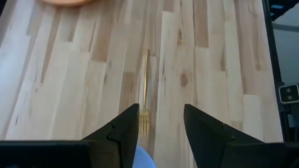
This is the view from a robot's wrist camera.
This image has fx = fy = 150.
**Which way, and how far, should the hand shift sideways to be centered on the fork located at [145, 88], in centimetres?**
Roughly 2.2 cm to the left for the fork located at [145, 88].

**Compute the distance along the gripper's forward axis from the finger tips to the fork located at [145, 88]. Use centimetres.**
24.7 cm from the fingertips.

